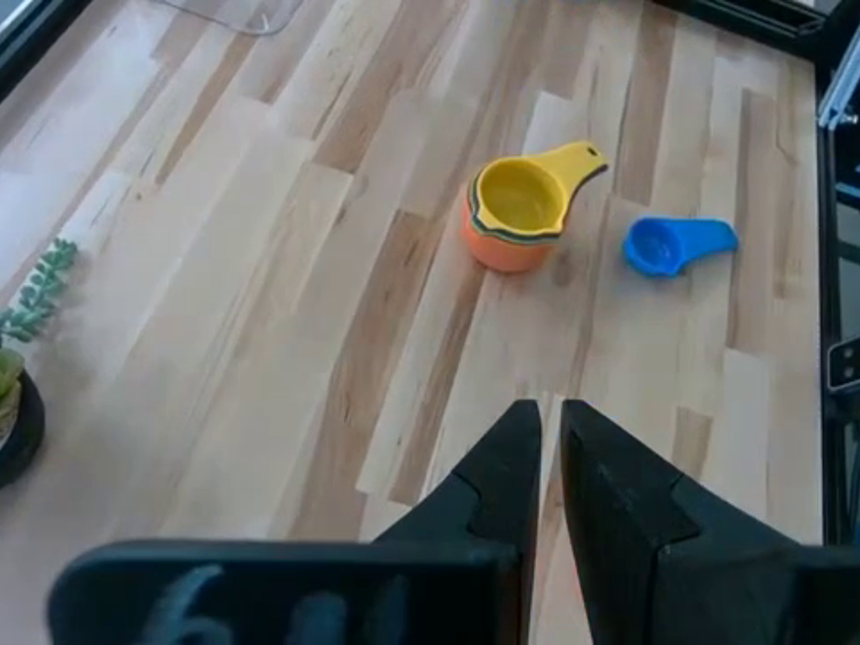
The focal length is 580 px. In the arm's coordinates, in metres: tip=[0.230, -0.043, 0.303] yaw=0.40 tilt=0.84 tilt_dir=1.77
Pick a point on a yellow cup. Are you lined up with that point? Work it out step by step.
Yellow cup: pixel (524, 189)
Going straight down, the gripper lands at: (417, 568)
Error right in the image ~ 0.064 m
Error up in the image ~ 0.286 m
Image right, in the arm's axes = (cos(yaw), sin(yaw)) = (cos(0.40), sin(0.40)) = (0.921, 0.389)
Image up, in the arm's axes = (-sin(yaw), cos(yaw)) = (-0.389, 0.921)
Move = error right * image right + error up * image up = 0.064 * (0.921, 0.389) + 0.286 * (-0.389, 0.921) = (-0.052, 0.288) m
Goal = tip + move = (0.230, -0.043) + (-0.052, 0.288) = (0.178, 0.245) m
Distance to move = sqrt((-0.052)**2 + 0.288**2) = 0.293 m
Lined up (within 0.02 m)? 0.293 >= 0.02, so no
